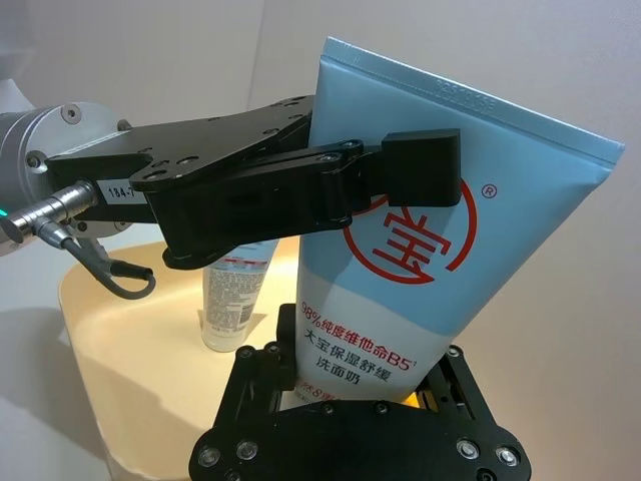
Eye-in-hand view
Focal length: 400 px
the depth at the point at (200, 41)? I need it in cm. 62.4 centimeters.
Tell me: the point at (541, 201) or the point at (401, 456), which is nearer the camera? Pretty sure it's the point at (541, 201).
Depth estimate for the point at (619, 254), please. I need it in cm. I'd say 30.9 centimeters.
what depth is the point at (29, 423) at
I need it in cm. Maybe 33.1 centimeters.
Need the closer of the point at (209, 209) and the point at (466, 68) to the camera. It's the point at (209, 209).
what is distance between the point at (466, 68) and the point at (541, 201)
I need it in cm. Approximately 36.3 centimeters.
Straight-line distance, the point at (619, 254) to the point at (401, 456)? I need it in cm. 30.1 centimeters
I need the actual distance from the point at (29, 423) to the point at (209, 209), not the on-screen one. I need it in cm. Roughly 35.9 centimeters.
